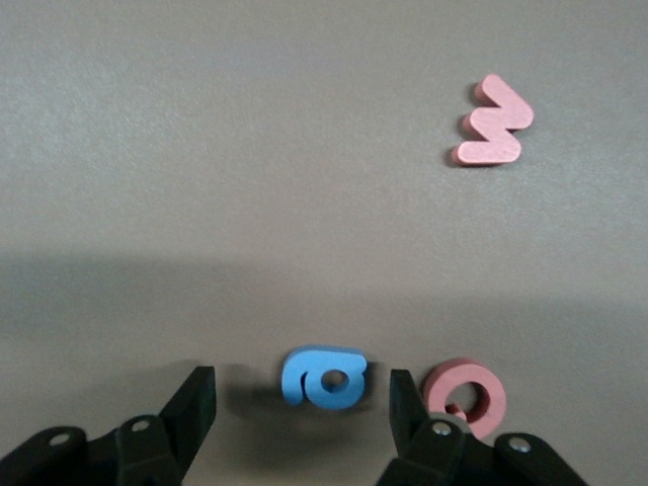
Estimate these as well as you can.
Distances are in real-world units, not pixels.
As the crow flies, point (71,225) to point (18,227) is 21 mm.
The 3D distance between point (156,140) and point (225,349) comes to 88 mm.
The segment joining point (555,180) and point (619,67) has a length of 53 mm.
The distance between the lens and point (18,227) is 154 mm.
The depth of point (619,67) is 160 mm.
